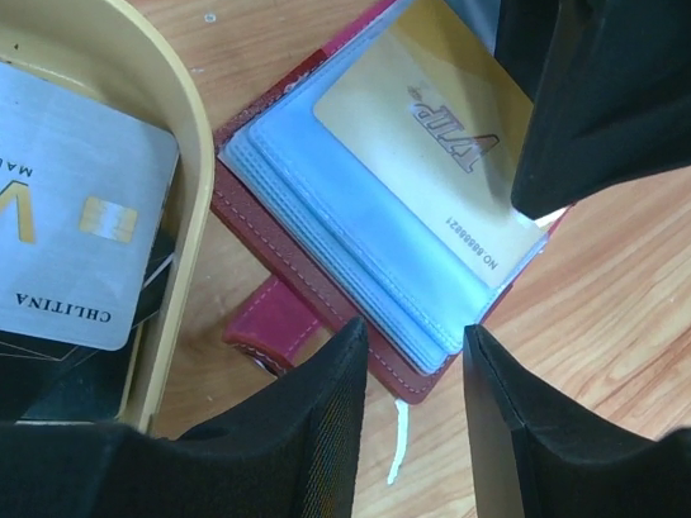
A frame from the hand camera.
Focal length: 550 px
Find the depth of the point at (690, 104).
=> It's about 116 mm away.
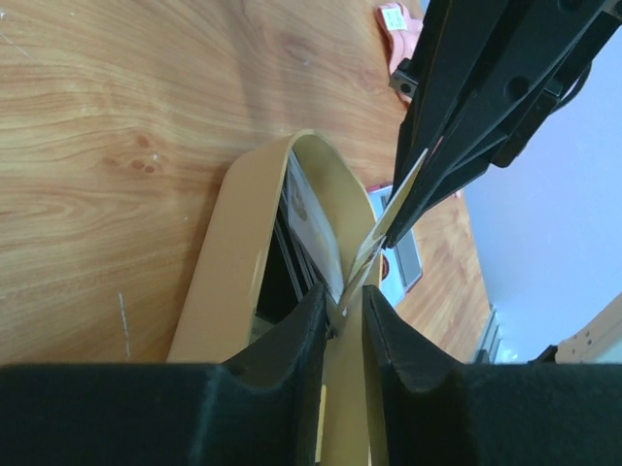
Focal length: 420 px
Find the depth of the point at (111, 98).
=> It's about 168 mm away.
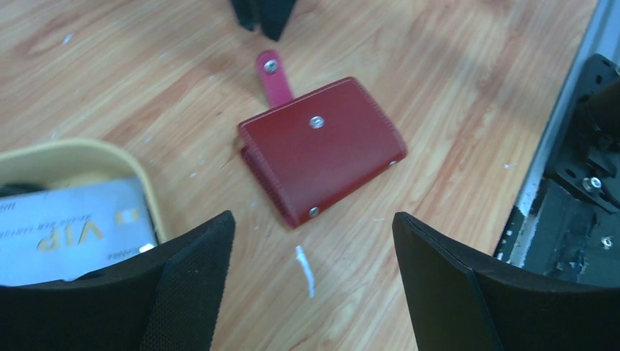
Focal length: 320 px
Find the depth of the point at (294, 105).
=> It's about 229 mm away.
